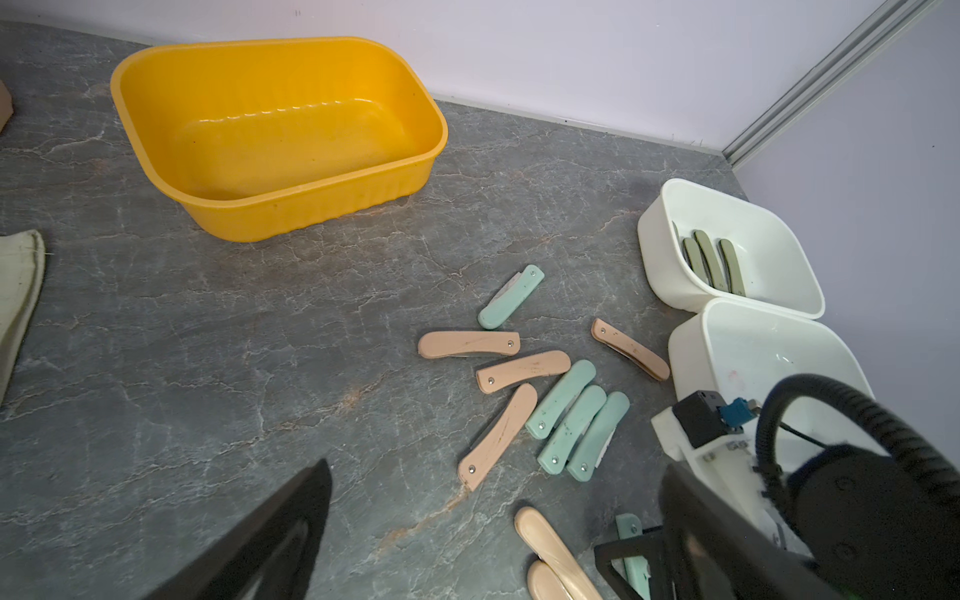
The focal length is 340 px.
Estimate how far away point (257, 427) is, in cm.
24.5
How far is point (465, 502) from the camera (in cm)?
26.9
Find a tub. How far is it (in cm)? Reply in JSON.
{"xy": [321, 208], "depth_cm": 30.0}
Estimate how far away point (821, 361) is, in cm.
43.1
